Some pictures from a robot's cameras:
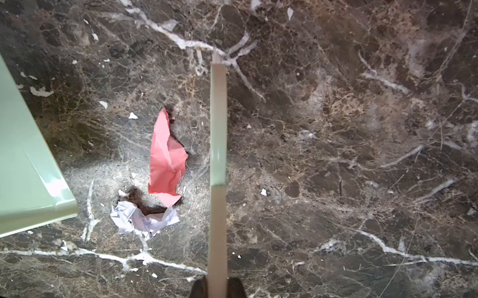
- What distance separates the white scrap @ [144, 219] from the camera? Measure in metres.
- 0.254 m
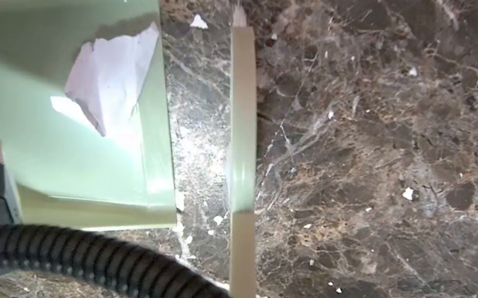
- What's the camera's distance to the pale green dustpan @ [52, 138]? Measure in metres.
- 0.224 m
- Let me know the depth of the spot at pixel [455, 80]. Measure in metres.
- 0.195 m
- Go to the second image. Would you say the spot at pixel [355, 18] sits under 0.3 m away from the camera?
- yes
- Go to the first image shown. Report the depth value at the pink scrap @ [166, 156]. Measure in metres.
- 0.238 m
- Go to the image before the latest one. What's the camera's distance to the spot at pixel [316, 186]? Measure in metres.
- 0.264 m
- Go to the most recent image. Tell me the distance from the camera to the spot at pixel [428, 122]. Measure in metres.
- 0.205 m
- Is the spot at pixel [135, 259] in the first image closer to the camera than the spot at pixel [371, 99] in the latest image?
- no
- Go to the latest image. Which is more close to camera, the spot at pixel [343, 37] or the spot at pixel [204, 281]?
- the spot at pixel [204, 281]
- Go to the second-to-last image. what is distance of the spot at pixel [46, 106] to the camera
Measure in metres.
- 0.215 m
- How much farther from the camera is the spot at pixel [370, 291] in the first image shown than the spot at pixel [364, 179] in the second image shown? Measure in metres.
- 0.088 m
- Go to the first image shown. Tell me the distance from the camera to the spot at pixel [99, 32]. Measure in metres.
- 0.204 m
